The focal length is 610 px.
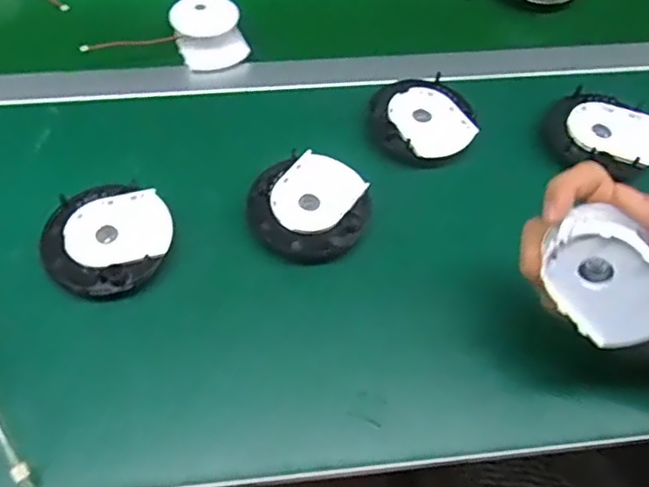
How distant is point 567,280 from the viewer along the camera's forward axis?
372 millimetres

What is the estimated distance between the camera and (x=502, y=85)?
1.981ft

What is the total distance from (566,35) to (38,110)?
0.562 metres

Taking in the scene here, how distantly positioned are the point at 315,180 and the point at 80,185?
0.626 feet

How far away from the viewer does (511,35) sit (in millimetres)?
691

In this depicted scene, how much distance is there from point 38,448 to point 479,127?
1.382 ft

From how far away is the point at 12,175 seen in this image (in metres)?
0.498

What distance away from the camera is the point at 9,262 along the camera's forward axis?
45.7cm

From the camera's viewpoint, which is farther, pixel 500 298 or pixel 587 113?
pixel 587 113

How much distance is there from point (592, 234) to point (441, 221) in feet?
0.542

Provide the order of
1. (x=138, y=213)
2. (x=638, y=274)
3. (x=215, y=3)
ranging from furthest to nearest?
1. (x=215, y=3)
2. (x=138, y=213)
3. (x=638, y=274)

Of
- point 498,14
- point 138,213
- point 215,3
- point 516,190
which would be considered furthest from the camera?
point 498,14

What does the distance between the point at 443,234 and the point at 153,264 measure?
22.9cm

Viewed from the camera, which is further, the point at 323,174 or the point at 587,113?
the point at 587,113

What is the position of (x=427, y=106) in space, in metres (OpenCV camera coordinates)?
(0.092, -0.124, 0.550)

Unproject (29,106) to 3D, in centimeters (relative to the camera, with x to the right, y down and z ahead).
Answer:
(-26.5, -12.3, 53.8)

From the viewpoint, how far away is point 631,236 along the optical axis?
34.6 centimetres

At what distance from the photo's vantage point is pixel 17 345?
42.5cm

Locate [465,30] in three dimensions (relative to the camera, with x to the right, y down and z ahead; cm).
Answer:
(15.7, -23.9, 68.8)

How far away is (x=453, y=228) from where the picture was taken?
504 millimetres

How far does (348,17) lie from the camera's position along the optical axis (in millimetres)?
704

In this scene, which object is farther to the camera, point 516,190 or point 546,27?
point 546,27

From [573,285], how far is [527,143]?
21.9 cm
